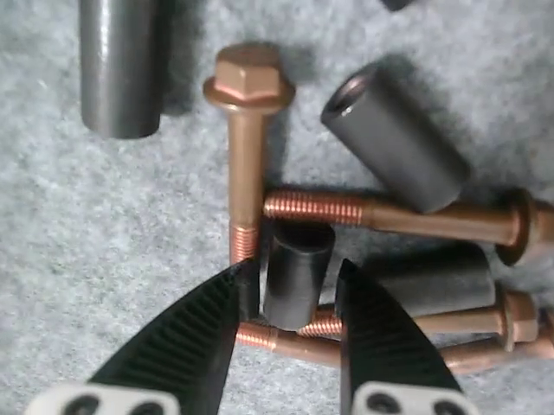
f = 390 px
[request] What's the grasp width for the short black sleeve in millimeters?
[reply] 17
